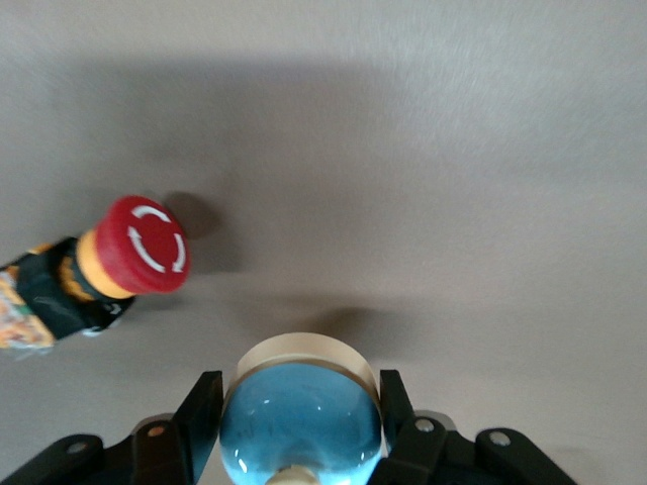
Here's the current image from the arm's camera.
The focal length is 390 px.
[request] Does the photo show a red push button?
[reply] Yep
